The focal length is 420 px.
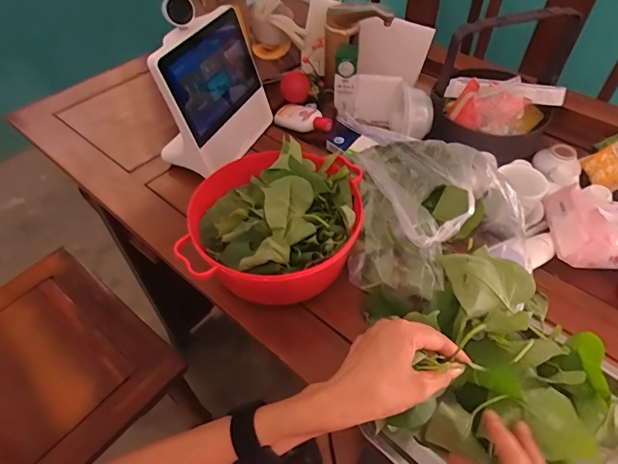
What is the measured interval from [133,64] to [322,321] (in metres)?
0.74

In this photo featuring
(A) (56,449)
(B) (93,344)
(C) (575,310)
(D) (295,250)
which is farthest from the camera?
(B) (93,344)

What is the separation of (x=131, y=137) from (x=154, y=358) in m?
0.56

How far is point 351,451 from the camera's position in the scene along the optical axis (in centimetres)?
63.2

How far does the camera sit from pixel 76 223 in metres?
1.63

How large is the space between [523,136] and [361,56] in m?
0.35

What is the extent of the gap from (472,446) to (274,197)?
0.34 metres

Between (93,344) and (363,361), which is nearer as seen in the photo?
(363,361)

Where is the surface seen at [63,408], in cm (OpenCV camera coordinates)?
(-42.5, 30.5, 73.0)

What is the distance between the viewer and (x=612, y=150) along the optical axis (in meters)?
0.71

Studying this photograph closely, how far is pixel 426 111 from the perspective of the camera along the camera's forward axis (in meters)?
0.74

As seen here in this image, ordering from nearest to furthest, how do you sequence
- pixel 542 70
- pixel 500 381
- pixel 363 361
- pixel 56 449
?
pixel 363 361
pixel 500 381
pixel 56 449
pixel 542 70

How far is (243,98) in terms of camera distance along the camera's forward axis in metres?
0.73

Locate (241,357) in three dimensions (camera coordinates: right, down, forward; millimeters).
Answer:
(-200, 374, 1259)

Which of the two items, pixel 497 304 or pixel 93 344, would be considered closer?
pixel 497 304

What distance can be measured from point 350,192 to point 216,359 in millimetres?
877

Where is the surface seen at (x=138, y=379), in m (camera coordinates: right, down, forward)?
(-0.304, 0.263, 0.755)

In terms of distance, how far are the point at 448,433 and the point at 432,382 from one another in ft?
0.33

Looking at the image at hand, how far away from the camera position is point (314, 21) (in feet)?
2.79

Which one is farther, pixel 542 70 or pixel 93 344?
pixel 542 70

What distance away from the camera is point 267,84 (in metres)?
0.87

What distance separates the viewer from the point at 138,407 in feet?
2.41

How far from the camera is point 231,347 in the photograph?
1240 millimetres
